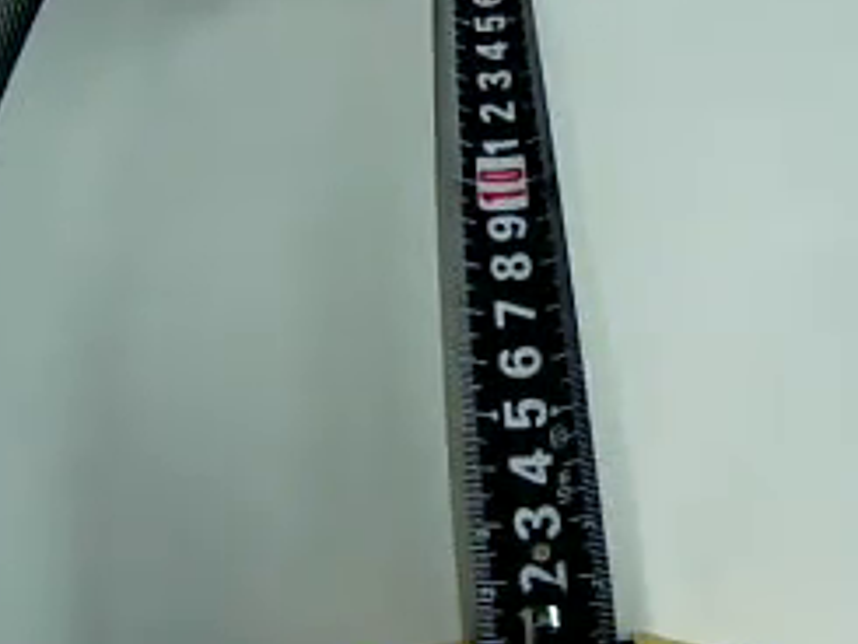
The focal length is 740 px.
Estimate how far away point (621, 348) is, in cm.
15.3
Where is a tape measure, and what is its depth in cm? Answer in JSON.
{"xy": [530, 519], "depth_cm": 12.2}
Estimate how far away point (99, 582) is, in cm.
13.7
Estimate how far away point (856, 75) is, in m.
0.180
